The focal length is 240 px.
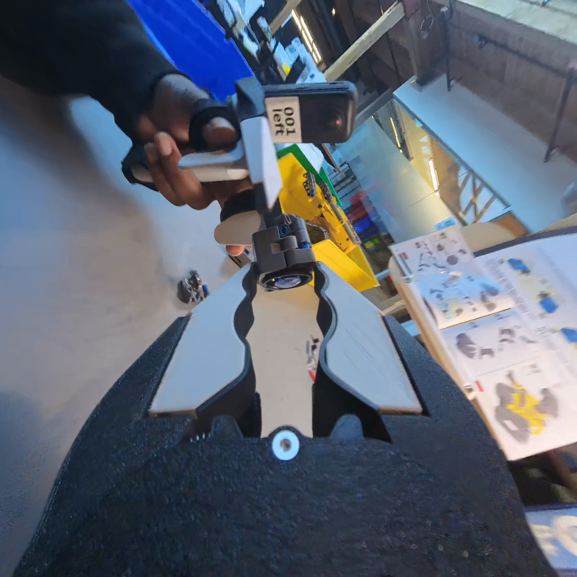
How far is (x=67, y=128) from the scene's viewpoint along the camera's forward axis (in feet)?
0.68

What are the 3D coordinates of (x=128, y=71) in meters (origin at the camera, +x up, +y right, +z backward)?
(0.172, -0.127, -0.192)

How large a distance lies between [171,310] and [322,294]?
15.2 cm

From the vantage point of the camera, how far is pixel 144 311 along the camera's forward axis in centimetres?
18.5

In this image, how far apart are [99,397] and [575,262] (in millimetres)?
674

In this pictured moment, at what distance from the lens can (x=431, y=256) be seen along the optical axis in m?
0.46

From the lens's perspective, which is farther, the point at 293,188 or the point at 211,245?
the point at 293,188

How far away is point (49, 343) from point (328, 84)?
0.27 m

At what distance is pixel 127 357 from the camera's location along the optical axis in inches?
6.30

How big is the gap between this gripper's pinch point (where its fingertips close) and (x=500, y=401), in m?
0.41

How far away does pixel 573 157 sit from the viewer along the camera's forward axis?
10.474 feet

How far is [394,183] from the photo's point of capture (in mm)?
4787

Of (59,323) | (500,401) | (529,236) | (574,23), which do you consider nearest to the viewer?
(59,323)

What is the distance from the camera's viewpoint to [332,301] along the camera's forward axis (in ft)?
0.33

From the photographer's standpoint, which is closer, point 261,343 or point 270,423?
point 270,423

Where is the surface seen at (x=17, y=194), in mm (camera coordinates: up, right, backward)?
(60, -172, -154)

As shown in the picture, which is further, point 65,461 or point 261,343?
point 261,343

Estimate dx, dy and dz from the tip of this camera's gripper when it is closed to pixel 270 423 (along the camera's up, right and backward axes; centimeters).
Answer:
(-14.6, -1.7, -8.3)

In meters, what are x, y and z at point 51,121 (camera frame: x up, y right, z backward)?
(0.135, -0.193, -0.197)

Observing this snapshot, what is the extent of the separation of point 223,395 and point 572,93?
5016mm

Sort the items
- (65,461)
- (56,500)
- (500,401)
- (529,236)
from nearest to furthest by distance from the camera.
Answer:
(56,500) → (65,461) → (500,401) → (529,236)

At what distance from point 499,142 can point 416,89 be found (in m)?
2.27

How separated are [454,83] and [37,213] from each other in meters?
6.62

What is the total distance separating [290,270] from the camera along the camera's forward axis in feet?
0.42

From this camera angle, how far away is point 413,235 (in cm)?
426.3

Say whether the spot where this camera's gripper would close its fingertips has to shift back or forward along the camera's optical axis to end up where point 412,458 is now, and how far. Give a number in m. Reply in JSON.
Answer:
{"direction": "back", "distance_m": 0.103}

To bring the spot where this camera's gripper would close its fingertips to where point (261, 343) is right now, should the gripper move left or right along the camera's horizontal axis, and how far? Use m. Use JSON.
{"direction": "left", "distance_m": 0.032}
